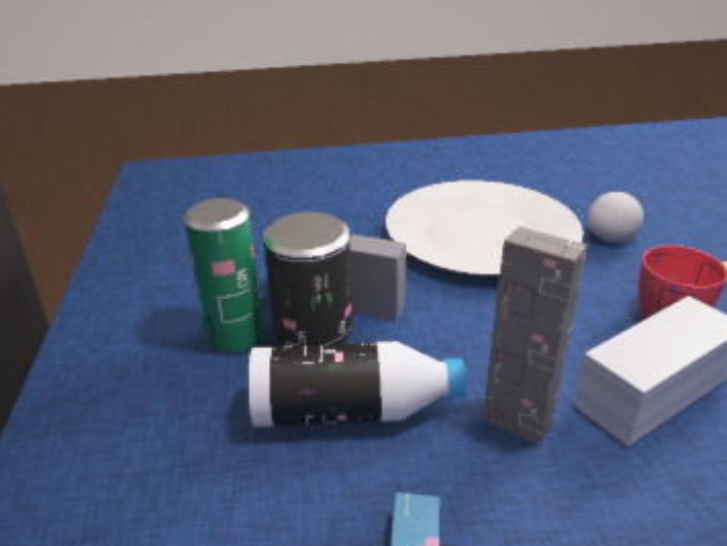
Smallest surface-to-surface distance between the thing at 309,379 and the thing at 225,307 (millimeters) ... 49
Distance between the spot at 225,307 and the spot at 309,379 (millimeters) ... 117
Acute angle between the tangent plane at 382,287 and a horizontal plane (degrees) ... 90
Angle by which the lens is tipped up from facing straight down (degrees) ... 57
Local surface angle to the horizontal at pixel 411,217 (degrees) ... 21
